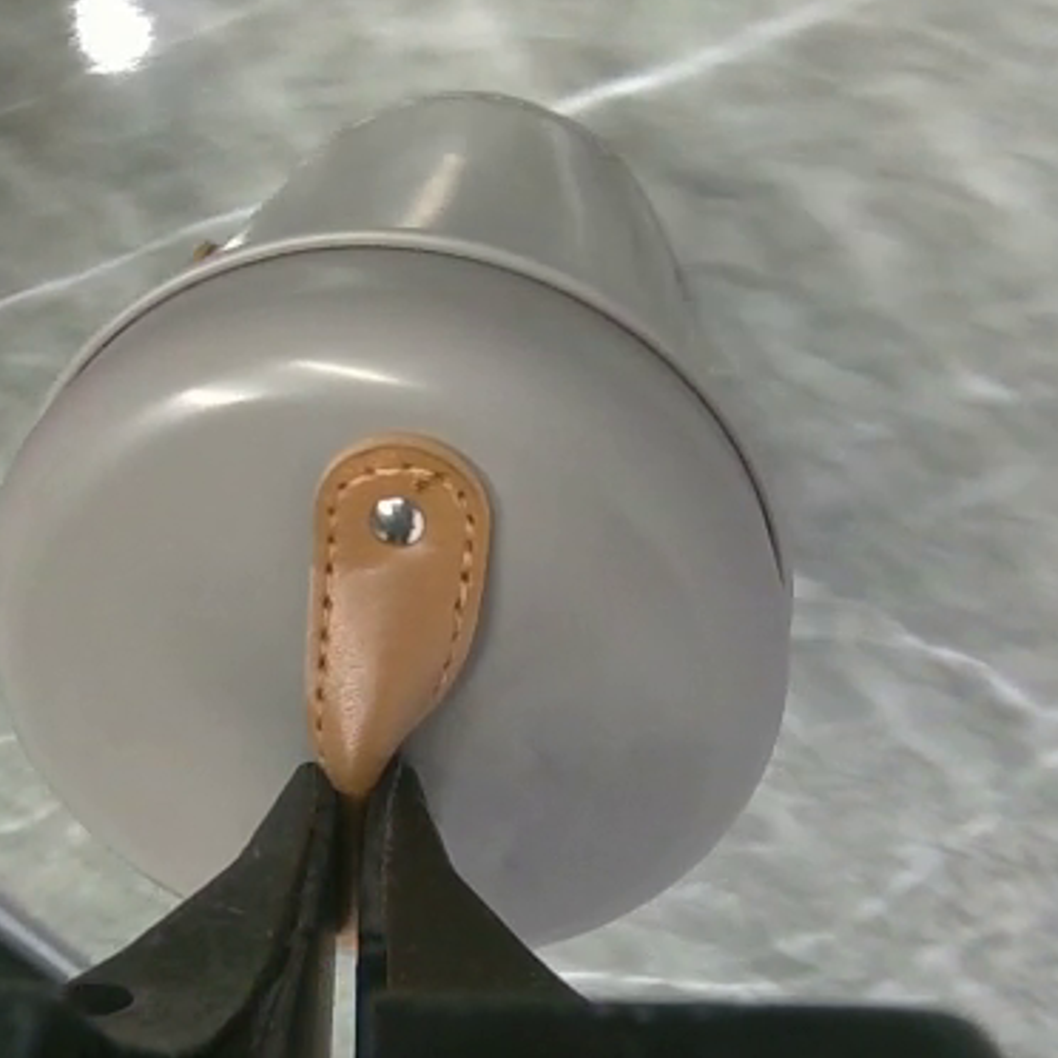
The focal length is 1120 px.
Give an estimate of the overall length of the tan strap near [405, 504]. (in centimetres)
Approximately 3.9cm
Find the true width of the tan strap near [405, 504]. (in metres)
Approximately 0.019m
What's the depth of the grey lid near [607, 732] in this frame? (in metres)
Approximately 0.139m
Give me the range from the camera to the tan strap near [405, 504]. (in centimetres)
Approximately 12.2cm
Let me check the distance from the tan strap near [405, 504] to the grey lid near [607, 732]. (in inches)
Approximately 1.6in
